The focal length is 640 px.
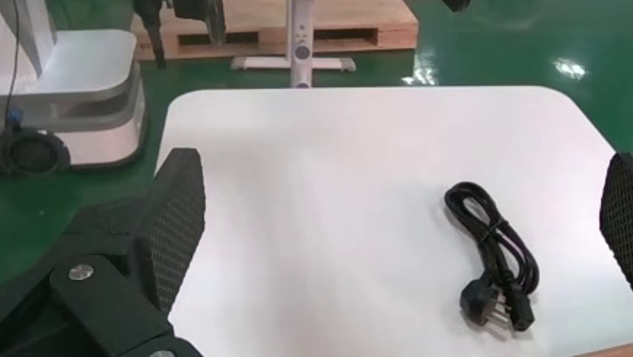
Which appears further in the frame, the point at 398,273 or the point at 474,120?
the point at 474,120

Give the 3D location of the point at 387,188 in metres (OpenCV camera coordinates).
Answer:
(0.081, 0.011, 0.716)

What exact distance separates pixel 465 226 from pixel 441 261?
0.172ft

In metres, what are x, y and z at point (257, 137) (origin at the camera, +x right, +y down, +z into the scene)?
(-0.072, -0.052, 0.805)

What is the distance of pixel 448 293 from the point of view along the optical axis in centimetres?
59.4

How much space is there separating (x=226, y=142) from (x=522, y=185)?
1.182ft

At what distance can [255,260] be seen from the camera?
0.635 metres

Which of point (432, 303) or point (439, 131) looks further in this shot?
point (439, 131)

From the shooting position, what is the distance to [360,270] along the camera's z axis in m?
0.620

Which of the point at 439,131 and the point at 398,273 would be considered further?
the point at 439,131

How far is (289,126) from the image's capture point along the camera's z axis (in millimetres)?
823

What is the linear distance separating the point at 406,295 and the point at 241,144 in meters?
0.306

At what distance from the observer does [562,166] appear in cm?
73.0

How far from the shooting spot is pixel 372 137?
794mm

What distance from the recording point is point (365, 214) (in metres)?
0.682

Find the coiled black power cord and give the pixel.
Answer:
(496,264)

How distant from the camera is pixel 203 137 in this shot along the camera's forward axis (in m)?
0.810

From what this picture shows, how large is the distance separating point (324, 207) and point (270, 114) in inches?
8.23
